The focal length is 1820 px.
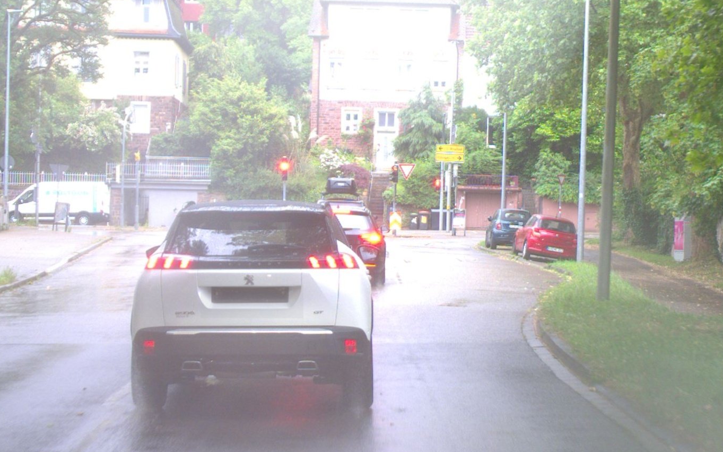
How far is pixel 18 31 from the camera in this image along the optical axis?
76.5 m

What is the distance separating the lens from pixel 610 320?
20.4 m

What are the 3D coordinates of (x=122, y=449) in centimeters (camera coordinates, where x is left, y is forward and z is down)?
(161, 1226, 149)

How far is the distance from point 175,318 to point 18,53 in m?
65.2

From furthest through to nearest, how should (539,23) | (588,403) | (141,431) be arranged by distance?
(539,23) > (588,403) > (141,431)

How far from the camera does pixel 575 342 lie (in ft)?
60.7

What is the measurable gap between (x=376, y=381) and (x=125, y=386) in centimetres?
170

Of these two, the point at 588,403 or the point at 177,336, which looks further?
the point at 588,403

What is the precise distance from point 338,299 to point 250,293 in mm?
608

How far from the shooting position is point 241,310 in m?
12.4

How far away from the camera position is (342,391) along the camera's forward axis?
41.3 ft

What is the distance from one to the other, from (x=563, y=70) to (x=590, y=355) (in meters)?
35.8

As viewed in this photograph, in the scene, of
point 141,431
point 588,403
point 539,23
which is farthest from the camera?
point 539,23

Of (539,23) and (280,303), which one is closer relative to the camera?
(280,303)

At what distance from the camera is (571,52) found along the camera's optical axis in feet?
169

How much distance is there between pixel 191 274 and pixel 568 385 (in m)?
4.51

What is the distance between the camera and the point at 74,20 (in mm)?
77685

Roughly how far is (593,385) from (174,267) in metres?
4.57

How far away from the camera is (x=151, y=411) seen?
1242 centimetres

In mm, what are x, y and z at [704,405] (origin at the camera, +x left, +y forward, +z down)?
(-2421, 12772, 1255)

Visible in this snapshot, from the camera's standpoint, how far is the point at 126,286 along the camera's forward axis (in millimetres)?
12462

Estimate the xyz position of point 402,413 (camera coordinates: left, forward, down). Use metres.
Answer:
(-0.28, 12.53, 1.28)
